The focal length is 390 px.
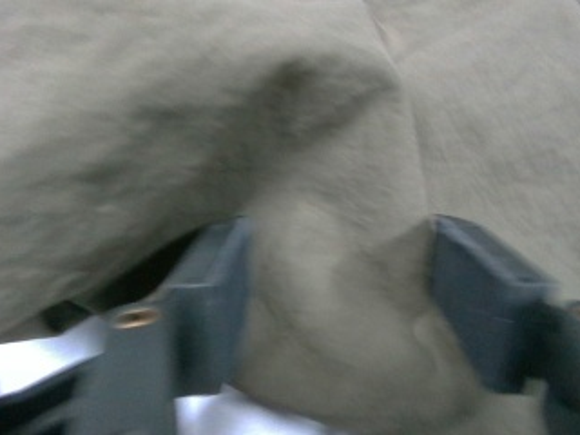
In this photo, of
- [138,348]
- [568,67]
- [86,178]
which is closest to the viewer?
[138,348]

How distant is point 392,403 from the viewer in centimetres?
8.5

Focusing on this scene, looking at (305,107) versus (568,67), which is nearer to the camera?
(305,107)

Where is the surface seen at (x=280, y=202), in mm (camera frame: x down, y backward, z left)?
(-4, -97, 2)

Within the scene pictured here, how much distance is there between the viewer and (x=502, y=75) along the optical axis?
0.142m

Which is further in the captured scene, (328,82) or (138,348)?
(328,82)

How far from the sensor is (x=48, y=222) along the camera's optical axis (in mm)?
84

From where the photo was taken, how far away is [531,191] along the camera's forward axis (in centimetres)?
11.7

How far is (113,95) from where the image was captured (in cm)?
8.5

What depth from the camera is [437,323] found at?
0.091 m

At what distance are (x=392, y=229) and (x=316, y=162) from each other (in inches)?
0.97

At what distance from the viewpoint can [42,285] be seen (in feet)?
0.282

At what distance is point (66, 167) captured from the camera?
0.271 feet

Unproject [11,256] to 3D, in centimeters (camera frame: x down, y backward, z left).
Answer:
(0.8, -8.4, 5.8)

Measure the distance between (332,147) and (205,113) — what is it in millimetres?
31

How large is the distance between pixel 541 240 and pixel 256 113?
87 mm

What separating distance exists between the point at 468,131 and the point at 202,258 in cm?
9.6

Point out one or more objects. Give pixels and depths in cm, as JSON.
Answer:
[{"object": "cloth", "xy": [332, 136], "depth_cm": 9.7}]
